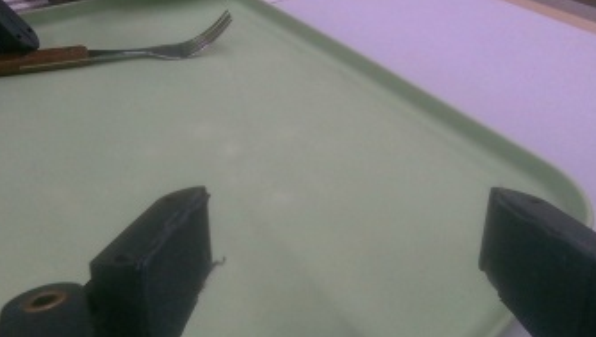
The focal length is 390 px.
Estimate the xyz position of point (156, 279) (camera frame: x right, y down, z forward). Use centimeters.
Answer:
(-2.4, 1.9, 6.6)

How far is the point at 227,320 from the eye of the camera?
0.166m

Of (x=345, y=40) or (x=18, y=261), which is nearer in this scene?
(x=18, y=261)

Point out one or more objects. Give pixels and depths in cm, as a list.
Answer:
- fork (115, 54): 30.1 cm

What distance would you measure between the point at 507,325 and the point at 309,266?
0.299ft

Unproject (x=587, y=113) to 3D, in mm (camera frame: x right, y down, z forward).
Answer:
(217, -42, 283)

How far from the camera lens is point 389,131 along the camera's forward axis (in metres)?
0.256

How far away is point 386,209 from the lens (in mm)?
211

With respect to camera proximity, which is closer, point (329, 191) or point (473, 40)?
point (329, 191)

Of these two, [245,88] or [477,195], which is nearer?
[477,195]

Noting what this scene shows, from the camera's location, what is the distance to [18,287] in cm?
17.4

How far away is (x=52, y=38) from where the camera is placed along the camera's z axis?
31.9 cm

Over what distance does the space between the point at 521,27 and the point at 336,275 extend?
13.34 inches

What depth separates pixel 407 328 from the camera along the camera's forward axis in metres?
0.165

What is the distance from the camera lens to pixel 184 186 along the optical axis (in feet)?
0.708

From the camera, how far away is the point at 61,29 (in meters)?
0.331

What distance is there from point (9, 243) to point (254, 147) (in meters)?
0.133

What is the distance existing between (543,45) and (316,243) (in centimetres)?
31.0
